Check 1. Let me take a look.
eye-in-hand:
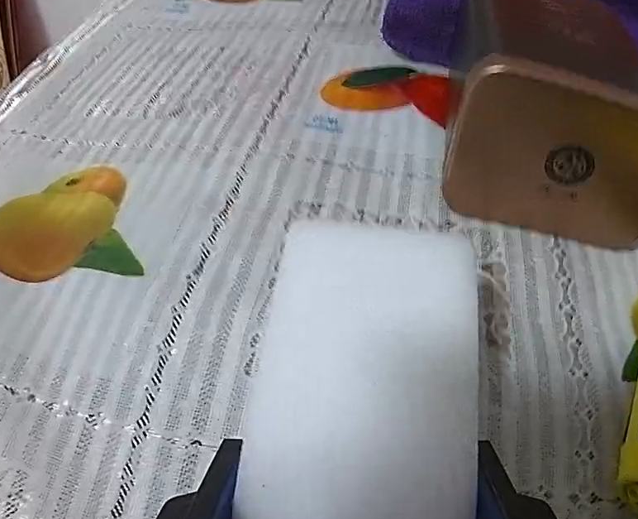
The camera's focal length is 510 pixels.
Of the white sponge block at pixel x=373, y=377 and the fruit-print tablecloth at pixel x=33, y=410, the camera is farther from the fruit-print tablecloth.
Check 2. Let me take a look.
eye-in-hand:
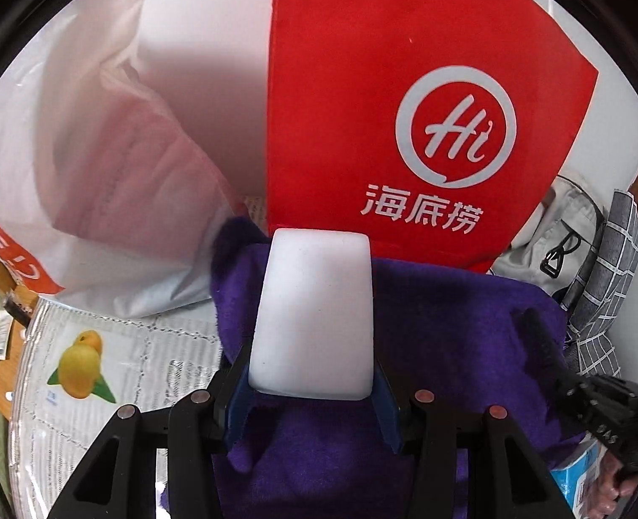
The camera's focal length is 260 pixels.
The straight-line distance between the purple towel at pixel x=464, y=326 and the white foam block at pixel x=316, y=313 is 18.6 centimetres.
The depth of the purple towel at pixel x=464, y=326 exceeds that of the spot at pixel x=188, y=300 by 3.6 centimetres.
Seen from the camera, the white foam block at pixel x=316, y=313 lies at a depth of 10.3 centimetres.
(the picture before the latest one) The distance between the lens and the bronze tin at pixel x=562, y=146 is 15.0 centimetres.
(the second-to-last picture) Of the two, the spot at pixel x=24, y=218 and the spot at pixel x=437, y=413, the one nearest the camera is the spot at pixel x=437, y=413.
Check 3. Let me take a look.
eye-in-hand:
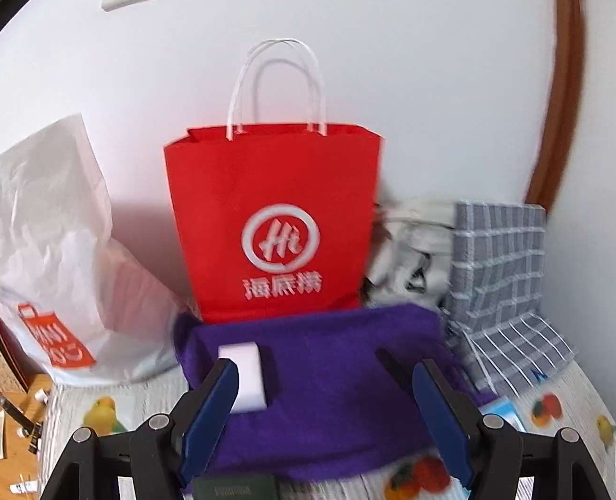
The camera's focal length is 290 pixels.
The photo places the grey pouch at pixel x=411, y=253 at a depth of 40.7 centimetres.
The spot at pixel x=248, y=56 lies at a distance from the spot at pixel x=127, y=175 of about 22.7 centimetres.
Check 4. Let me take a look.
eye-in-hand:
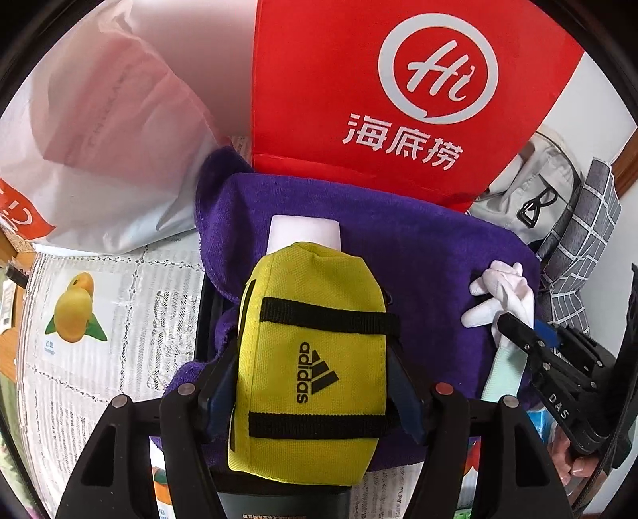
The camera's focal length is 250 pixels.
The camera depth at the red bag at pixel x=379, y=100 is 12.2 centimetres.
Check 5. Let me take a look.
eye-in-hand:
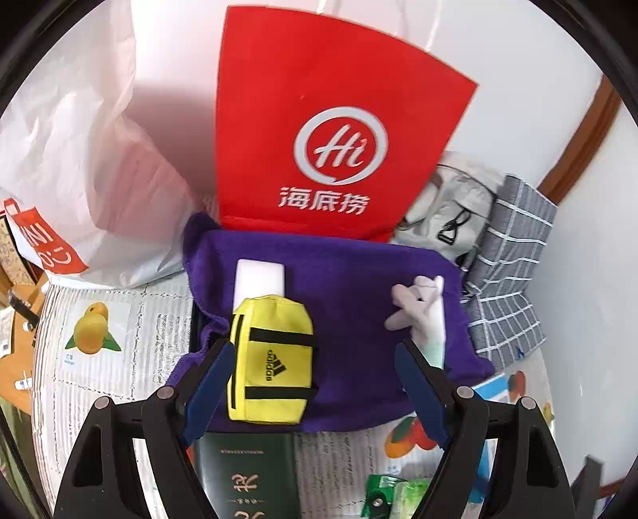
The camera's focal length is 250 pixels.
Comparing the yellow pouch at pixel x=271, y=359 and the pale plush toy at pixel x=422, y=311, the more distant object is the pale plush toy.
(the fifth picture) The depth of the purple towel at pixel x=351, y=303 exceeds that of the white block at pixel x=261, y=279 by 5.3 centimetres.
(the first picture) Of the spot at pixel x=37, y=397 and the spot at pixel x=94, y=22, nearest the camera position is the spot at pixel x=37, y=397.
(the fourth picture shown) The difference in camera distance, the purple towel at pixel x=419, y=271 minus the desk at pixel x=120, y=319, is 6.6 centimetres.
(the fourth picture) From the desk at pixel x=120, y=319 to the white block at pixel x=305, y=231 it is 16.2 centimetres.
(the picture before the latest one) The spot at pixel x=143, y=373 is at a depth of 13.7 centimetres.
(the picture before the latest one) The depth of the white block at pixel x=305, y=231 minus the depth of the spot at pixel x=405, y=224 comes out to -4.8 centimetres.
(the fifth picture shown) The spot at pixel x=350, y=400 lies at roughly 23.1 centimetres from the camera.
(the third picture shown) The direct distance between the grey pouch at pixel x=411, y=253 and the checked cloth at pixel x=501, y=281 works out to 15.6 centimetres.
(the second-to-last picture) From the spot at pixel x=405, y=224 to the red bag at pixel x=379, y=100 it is 11.9 centimetres.
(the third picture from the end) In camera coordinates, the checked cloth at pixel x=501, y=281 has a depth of 37.8 centimetres.
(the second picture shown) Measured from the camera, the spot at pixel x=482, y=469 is 4.2 centimetres away.
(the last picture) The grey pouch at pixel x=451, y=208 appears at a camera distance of 30.4 centimetres.
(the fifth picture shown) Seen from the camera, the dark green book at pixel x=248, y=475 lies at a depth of 12.8 centimetres.
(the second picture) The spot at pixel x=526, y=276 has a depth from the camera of 23.1 centimetres.
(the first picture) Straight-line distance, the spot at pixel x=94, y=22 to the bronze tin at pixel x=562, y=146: 32.0 centimetres.
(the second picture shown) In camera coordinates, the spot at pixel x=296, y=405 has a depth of 15.4 centimetres.
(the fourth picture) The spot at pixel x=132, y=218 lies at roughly 13.2 centimetres from the camera.
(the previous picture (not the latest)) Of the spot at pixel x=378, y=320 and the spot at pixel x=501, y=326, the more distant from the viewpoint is the spot at pixel x=501, y=326.
